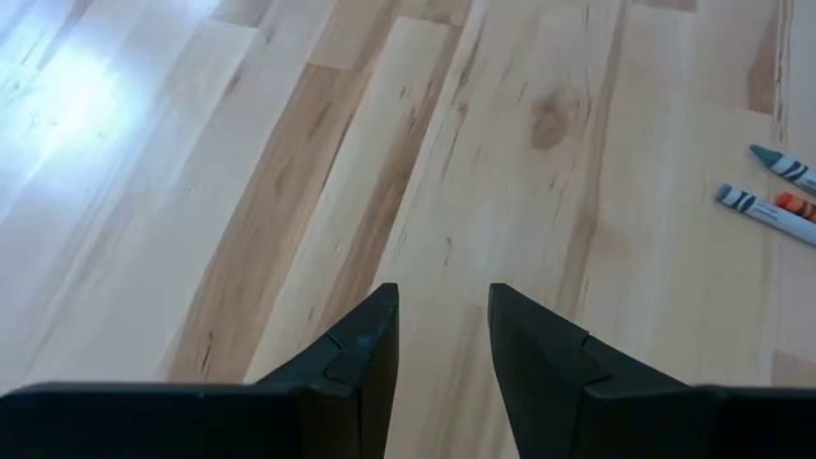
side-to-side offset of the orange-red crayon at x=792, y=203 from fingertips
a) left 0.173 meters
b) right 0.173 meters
b
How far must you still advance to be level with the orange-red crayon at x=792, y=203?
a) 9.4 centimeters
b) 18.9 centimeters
a
